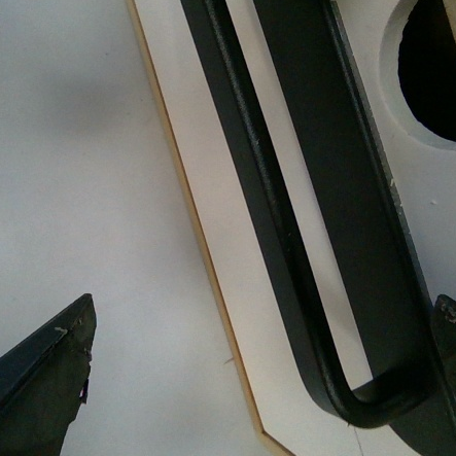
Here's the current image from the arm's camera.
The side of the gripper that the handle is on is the right.
